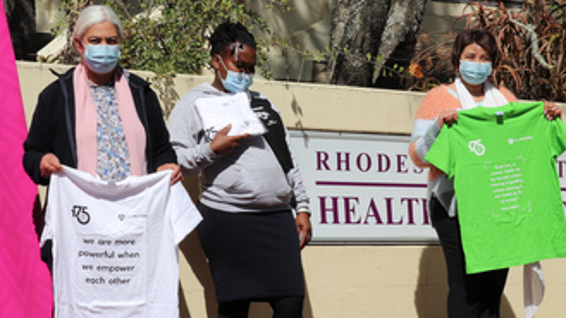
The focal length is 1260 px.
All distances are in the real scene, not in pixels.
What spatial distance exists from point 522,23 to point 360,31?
1.21 m

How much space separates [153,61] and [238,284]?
1.64 meters

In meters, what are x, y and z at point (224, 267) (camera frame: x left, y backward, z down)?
(0.28, -6.19, 0.53)

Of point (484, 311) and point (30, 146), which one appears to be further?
point (484, 311)

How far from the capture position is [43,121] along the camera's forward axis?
560cm

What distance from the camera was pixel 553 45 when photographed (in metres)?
9.15

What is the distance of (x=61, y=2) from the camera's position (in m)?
7.91

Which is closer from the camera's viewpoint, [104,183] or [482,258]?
[104,183]

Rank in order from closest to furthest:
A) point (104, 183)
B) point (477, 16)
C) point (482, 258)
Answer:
point (104, 183) → point (482, 258) → point (477, 16)

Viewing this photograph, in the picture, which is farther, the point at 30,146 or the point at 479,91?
the point at 479,91

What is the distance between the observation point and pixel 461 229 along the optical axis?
6.58 metres

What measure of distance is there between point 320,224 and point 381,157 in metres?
0.61

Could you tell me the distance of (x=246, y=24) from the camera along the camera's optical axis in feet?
26.9

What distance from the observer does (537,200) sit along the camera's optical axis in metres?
6.70

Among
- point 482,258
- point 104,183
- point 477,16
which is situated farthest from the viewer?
point 477,16

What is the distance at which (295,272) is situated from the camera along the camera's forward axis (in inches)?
246

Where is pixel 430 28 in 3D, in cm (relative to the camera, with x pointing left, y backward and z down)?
(-148, -1257, -131)

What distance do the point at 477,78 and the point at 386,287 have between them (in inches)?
55.4

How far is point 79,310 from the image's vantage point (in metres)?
5.49

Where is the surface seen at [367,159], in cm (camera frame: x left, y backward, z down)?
(-49, -733, 0)

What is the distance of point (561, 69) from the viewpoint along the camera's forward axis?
29.8 feet

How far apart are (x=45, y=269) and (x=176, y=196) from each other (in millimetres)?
673

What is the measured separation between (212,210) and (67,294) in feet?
3.24
